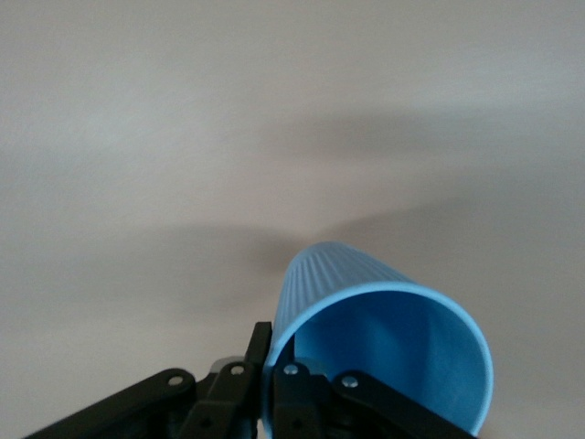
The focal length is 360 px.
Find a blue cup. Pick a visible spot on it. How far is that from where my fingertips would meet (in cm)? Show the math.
Where the fingertips would meet: at (273, 357), depth: about 16.4 cm
Blue cup: at (354, 315), depth: about 23.9 cm
Ahead = object depth - fingertip depth = 23.9 - 16.4 = 7.5 cm
Right of the fingertips: about 5.0 cm
Down from the fingertips: about -0.1 cm
Distance = sqrt(ahead^2 + right^2 + down^2) = sqrt(7.5^2 + 5.0^2 + (-0.1)^2) = 9.0 cm
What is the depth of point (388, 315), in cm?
21.2
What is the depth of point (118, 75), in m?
0.248
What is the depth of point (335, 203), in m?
0.277
